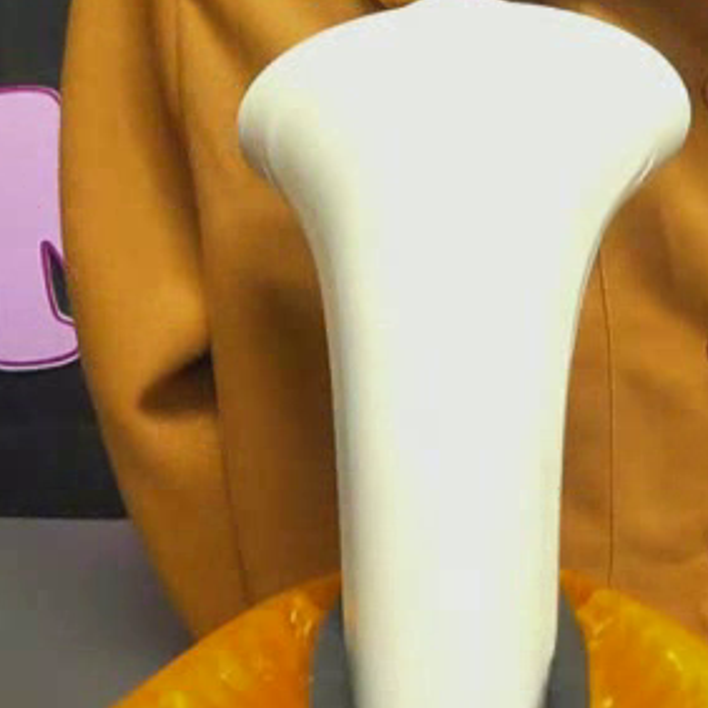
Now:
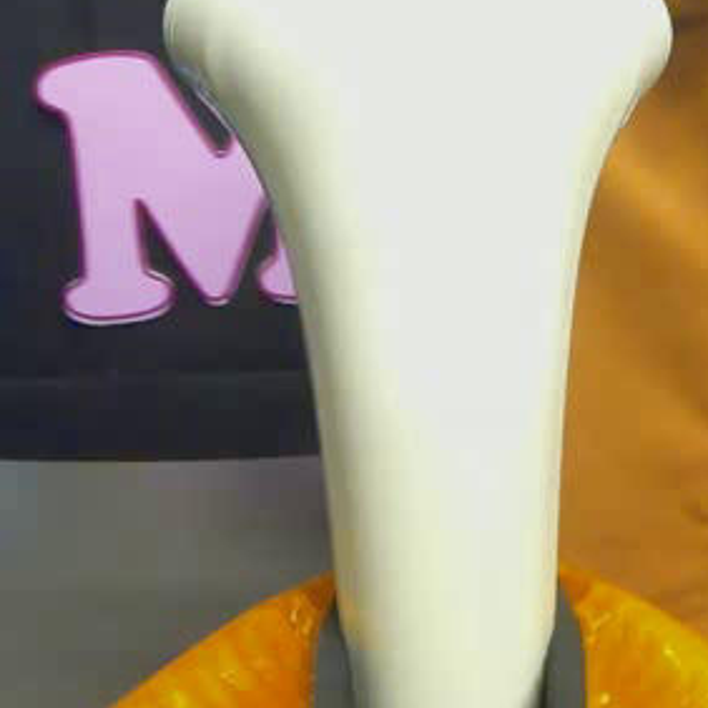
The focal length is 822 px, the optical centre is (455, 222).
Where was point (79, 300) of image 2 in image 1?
out of view
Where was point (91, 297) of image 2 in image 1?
[2, 342]
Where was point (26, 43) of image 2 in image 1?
out of view
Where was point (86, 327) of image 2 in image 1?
out of view
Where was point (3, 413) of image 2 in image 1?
out of view
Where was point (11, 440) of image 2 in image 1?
out of view
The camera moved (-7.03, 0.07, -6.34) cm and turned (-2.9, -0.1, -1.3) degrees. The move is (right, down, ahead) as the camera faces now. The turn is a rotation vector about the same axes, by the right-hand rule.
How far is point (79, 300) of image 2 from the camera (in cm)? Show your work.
In image 1: out of view, so can't triangulate
Estimated depth ≈ 77.1 cm
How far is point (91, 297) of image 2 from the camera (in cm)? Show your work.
In image 1: (2, 342)
Lens distortion: too large to triangulate
Estimated depth ≈ 77.5 cm
